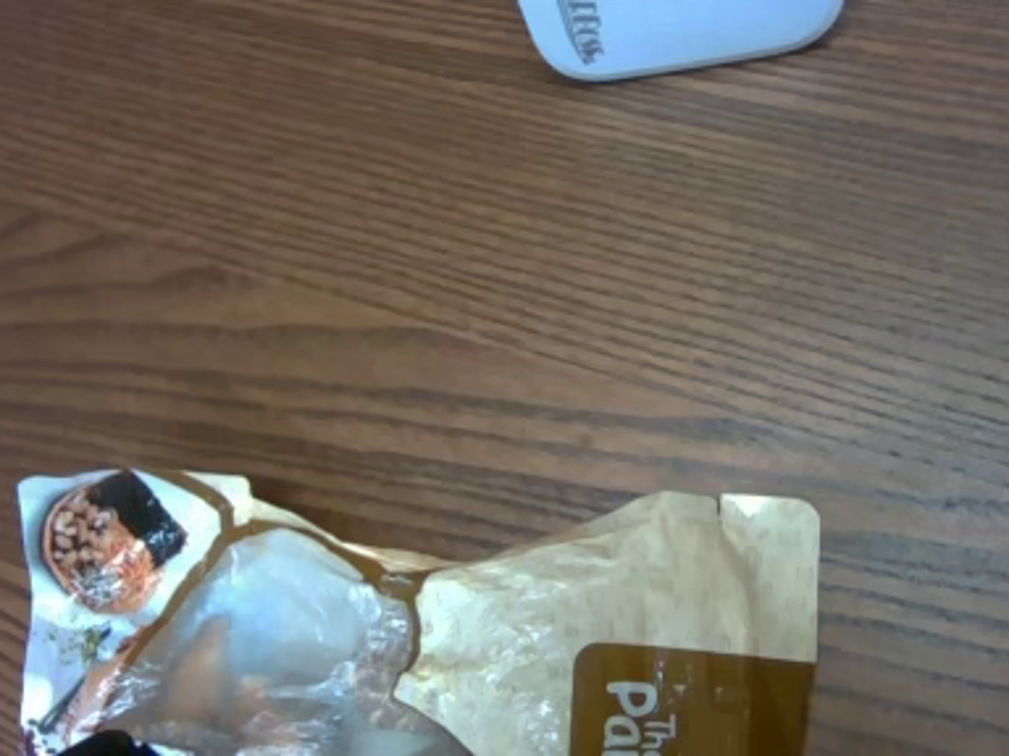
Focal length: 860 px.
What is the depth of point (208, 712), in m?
0.235
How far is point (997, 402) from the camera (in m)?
0.227
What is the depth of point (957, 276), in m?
0.234
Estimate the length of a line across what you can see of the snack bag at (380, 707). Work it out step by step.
Real span ~ 21.8 cm
Opposite edges: (26, 705), (806, 710)
Apparent span = sqrt((806 - 26)**2 + (710 - 705)**2) = 780 px
